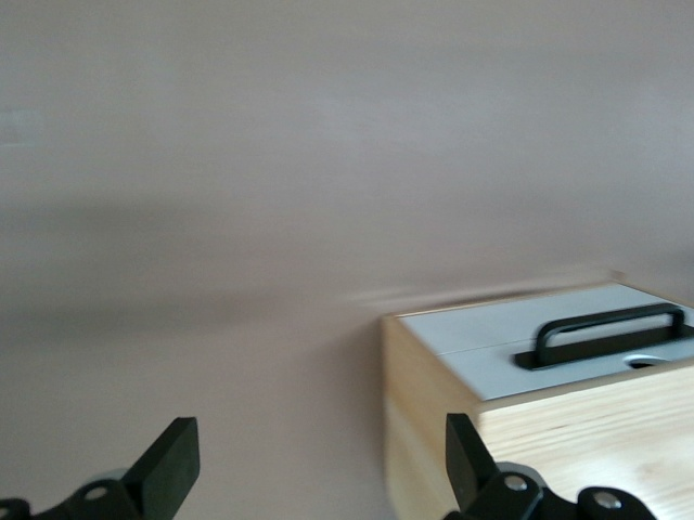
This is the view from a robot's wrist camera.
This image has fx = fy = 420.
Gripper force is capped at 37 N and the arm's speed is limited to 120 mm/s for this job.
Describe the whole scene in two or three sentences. A pale wooden box with a light grey top and a black handle sits at the lower right. Two black gripper fingers reach in from the bottom edge of the view. The rest of the view is a plain, greyish-beige surface with soft shadows.
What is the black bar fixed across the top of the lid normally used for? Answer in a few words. Gripping and lifting or opening
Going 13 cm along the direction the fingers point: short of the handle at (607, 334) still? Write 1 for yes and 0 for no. 1
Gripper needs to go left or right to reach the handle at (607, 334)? From what I can see, right.
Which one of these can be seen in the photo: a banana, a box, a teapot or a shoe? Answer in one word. Box
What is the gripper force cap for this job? The gripper force is capped at 37 N.
